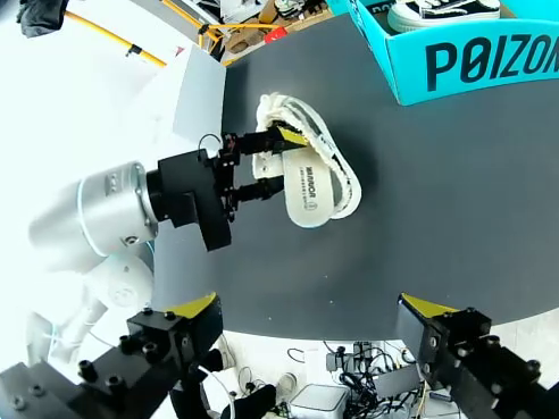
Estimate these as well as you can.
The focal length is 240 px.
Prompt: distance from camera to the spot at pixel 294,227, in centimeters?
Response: about 39.7 cm

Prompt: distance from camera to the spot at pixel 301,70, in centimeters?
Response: about 44.6 cm

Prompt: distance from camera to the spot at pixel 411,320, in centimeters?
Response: about 8.3 cm

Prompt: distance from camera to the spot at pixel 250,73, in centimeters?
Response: about 53.2 cm

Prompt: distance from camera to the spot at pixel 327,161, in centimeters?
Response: about 30.2 cm

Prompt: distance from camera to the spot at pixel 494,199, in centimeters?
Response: about 23.2 cm

